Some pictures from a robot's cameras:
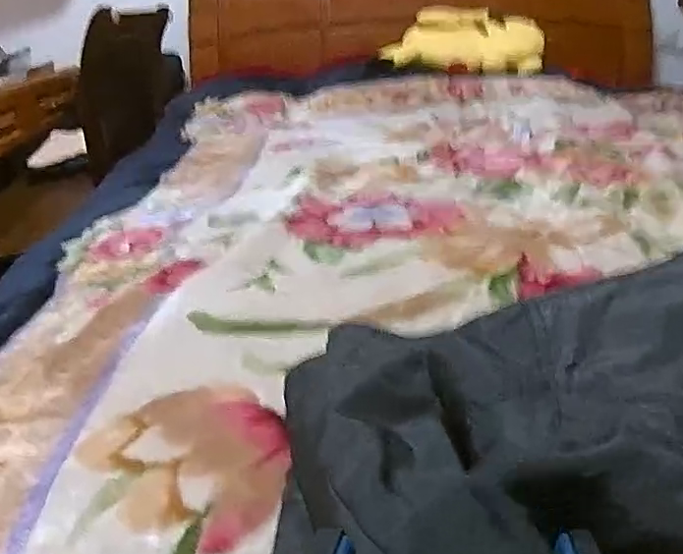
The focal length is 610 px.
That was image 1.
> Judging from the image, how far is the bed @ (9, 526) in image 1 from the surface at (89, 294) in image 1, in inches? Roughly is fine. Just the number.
13
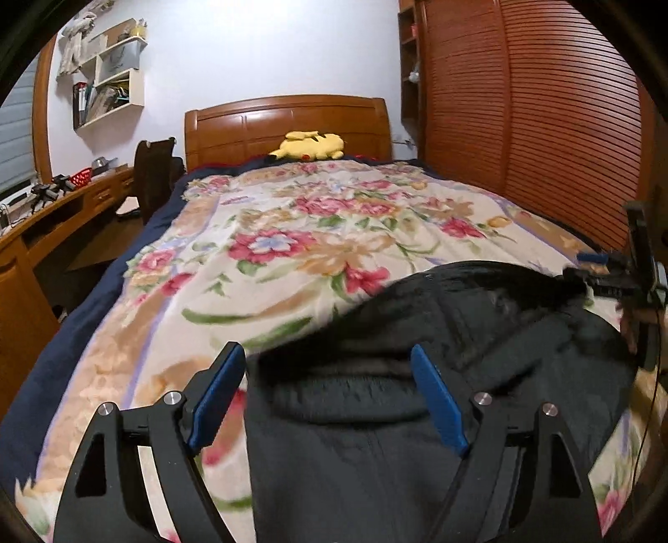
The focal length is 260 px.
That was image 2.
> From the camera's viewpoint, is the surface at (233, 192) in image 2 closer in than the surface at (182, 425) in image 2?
no
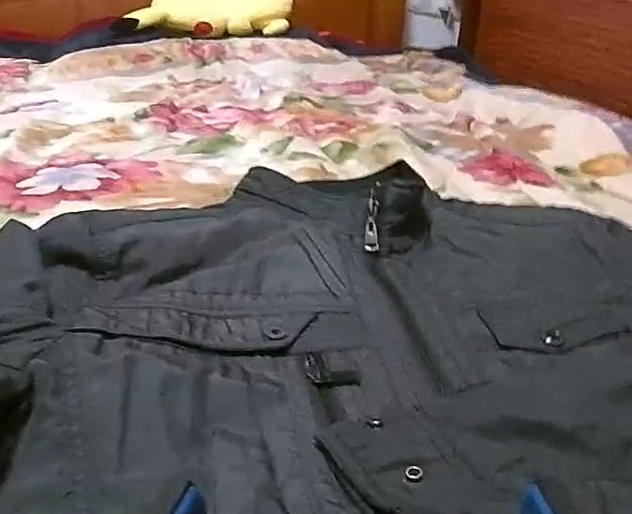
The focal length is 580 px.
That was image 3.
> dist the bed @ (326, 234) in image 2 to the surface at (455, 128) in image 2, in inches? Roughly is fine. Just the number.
44
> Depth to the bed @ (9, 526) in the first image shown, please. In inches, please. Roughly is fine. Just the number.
12
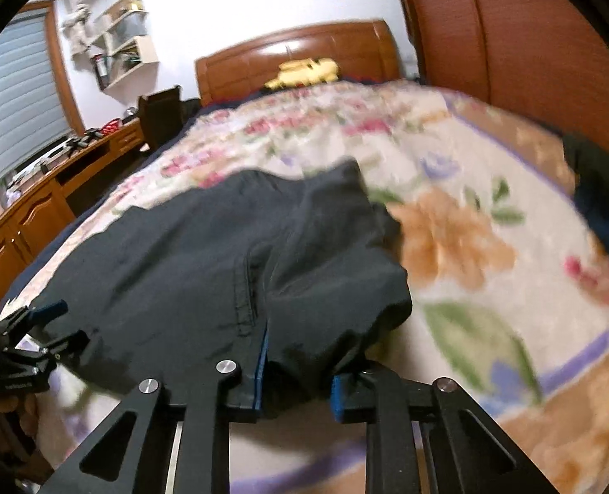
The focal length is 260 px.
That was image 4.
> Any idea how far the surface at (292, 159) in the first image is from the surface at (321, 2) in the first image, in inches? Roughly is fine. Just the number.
36
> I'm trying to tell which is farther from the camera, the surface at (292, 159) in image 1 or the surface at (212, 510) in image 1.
surface at (292, 159) in image 1
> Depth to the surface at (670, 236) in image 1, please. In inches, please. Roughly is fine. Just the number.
24
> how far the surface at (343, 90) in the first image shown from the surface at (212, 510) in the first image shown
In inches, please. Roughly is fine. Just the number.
52
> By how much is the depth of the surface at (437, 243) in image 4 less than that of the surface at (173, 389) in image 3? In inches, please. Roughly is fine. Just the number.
2
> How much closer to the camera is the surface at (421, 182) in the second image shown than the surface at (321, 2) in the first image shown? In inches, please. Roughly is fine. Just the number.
23
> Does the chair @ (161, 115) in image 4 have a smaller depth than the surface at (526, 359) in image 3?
no
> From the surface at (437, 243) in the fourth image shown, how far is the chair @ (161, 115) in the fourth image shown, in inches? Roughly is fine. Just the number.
61
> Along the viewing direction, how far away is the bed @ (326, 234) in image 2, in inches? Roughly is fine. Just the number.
25
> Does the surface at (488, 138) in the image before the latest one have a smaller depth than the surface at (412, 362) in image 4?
no
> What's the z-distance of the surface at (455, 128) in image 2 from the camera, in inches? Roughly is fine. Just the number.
44
